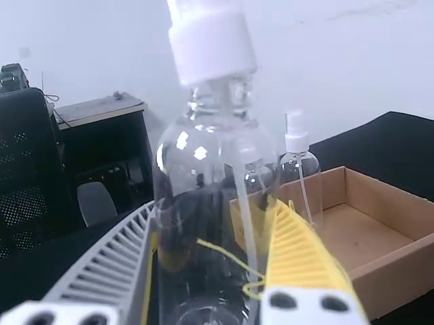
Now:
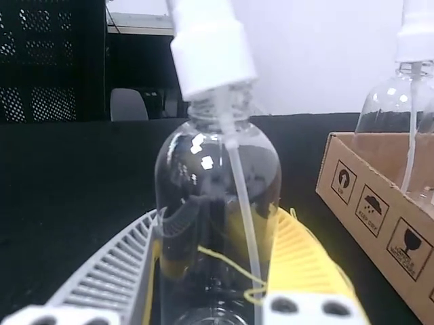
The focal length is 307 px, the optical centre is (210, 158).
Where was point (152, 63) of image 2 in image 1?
[107, 144]
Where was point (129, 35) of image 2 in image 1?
[80, 126]
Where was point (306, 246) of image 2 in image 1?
on the gripper
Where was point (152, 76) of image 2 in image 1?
[111, 155]
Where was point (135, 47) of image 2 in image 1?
[88, 134]
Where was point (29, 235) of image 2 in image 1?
out of view
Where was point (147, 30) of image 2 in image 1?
[96, 117]
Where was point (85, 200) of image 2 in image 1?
hidden
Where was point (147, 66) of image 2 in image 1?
[103, 148]
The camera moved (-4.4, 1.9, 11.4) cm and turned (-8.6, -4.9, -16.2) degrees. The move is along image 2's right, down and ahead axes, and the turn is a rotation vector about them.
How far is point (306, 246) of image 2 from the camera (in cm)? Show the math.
In image 1: it moves with the camera, so can't triangulate
Estimated depth ≈ 9.6 cm
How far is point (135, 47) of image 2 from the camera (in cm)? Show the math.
In image 1: (88, 134)
Lens distortion: small
With the camera's turn undone = (88, 134) rotated by (8.6, 4.9, 16.2) degrees = (132, 59)
Shift in y = 59 - 47 = 12 px
Pixels from centre = 59 - 158 = -99 px
Depth = (focal length · move down - pixels from centre · move ahead) / shift = (307 · 1.9 - (-99) · 11.4) / 12 = (583.3 - (-1128.6)) / 12 = 1711.9 / 12 = 142.7 cm
